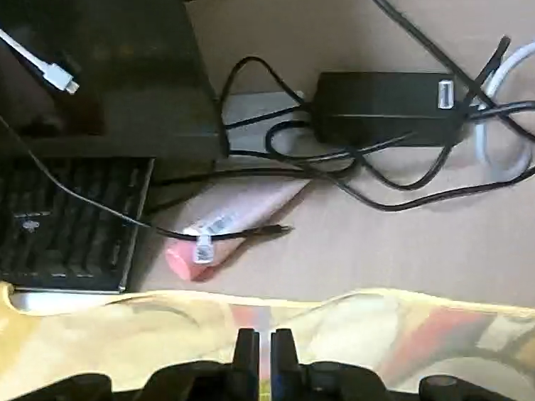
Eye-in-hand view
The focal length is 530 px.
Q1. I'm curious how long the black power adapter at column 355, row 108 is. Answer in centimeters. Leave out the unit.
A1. 9.9

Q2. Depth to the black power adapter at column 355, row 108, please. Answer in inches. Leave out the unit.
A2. 12.7

